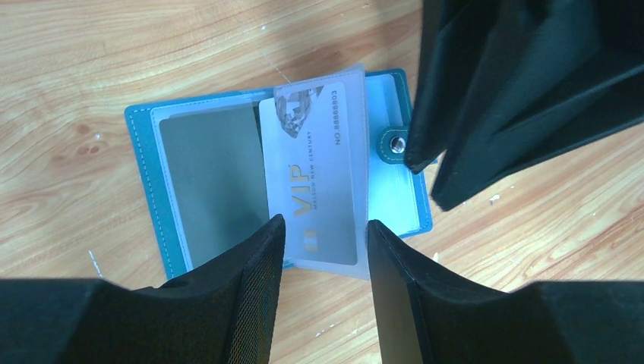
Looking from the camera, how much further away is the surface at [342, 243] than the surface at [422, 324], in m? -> 0.090
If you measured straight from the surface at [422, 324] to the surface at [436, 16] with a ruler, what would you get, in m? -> 0.109
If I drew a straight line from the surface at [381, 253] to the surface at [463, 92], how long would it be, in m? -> 0.082
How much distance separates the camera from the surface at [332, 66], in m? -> 0.195
